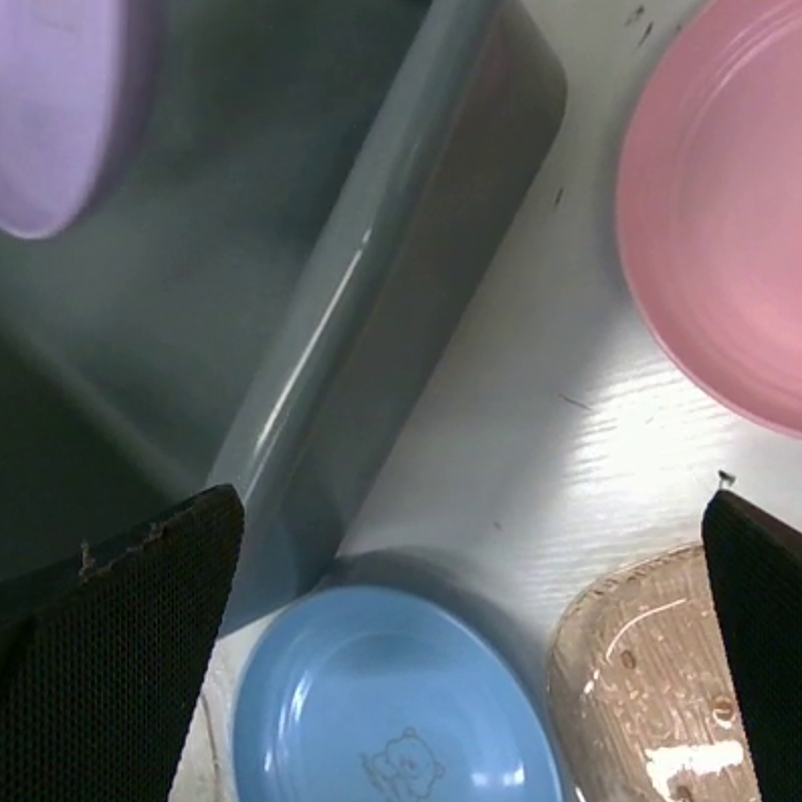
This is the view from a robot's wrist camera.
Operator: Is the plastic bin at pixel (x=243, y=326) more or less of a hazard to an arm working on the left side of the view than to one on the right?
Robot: more
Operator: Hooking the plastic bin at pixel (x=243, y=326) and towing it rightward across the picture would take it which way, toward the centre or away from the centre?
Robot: toward the centre
